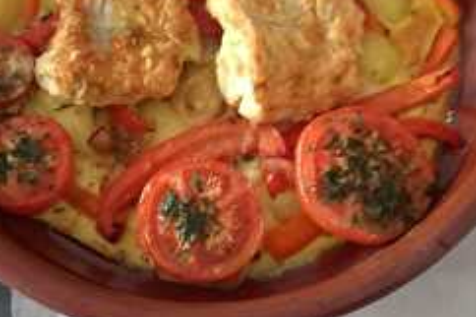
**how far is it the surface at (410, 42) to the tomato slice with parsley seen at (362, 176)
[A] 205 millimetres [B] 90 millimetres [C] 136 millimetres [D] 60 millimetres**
B

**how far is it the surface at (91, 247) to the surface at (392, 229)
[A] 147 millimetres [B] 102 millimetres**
A

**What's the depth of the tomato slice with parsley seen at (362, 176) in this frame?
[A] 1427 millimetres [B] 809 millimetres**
B

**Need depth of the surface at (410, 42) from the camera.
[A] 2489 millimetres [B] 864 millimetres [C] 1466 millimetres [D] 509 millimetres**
B

